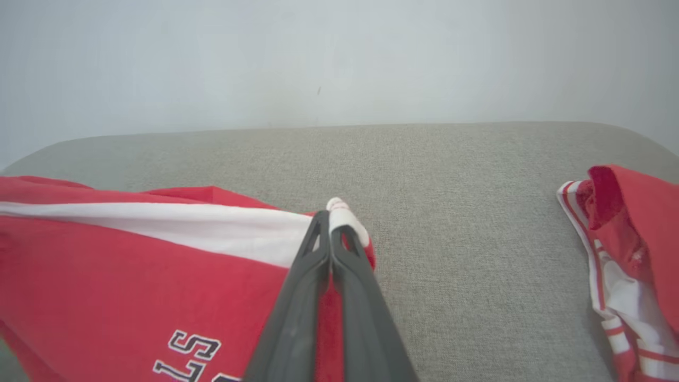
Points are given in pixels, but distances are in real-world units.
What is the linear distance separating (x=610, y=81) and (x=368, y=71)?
0.431 m

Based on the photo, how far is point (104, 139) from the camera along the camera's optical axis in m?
0.429

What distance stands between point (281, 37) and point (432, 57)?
268mm

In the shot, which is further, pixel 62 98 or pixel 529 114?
pixel 62 98

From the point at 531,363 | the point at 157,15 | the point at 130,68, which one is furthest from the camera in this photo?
the point at 130,68

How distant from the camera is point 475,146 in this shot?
1.034ft

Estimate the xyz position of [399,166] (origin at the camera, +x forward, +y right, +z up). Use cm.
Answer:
(29.0, 6.6, 4.9)

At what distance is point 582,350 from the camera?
0.152 metres

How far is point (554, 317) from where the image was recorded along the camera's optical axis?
0.166m

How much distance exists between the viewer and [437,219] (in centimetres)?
23.0

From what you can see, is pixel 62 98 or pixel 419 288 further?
pixel 62 98

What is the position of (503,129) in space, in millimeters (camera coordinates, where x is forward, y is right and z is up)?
(349, 221, 110)

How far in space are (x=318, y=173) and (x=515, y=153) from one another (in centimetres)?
22.7

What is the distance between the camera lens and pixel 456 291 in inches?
7.22

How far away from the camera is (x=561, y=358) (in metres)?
0.151

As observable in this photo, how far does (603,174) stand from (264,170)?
30.9 cm

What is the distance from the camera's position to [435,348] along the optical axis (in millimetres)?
162

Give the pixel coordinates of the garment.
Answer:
(133, 266)
